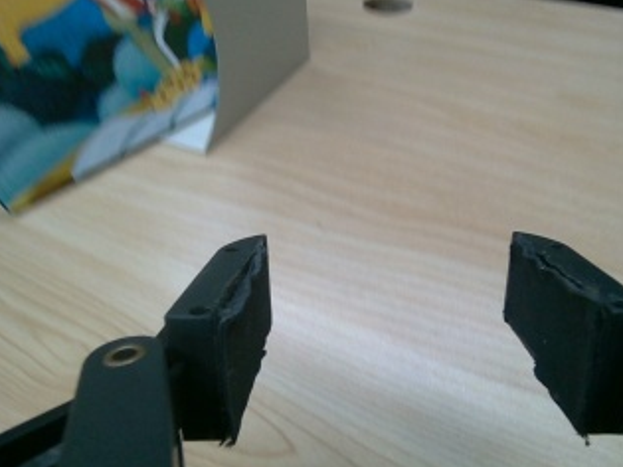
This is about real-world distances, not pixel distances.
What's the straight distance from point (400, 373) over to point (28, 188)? roughly 240 millimetres
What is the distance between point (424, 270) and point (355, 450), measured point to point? roughly 94 millimetres
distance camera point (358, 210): I'd say 250 millimetres.
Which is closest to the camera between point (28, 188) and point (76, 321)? That would be point (76, 321).
